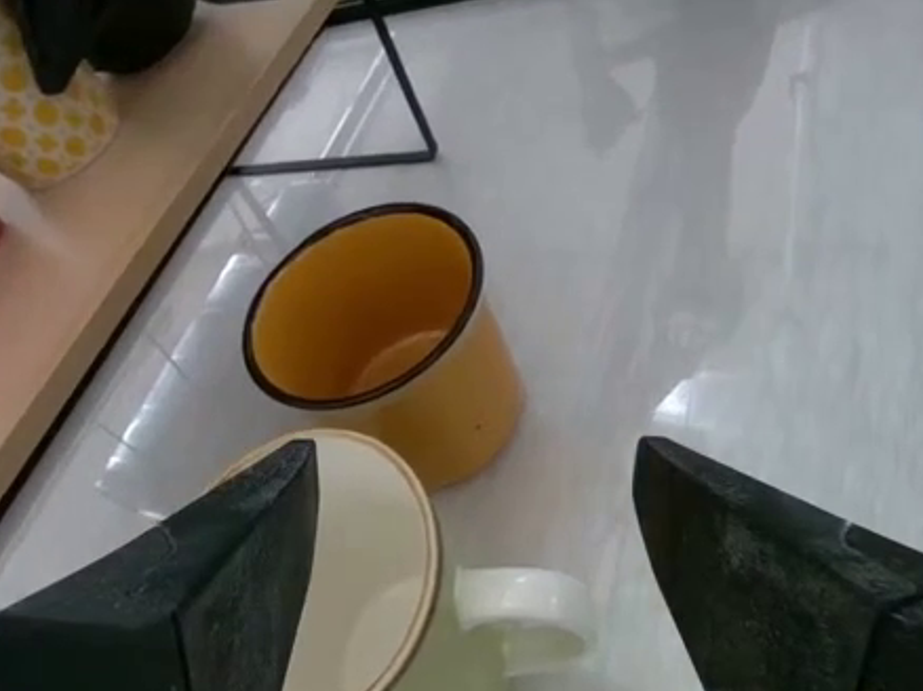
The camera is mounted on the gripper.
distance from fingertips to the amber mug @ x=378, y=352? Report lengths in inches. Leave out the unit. 11
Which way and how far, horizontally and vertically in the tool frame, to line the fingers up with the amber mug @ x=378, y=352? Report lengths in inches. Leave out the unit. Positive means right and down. (-1, 3)
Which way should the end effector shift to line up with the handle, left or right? right
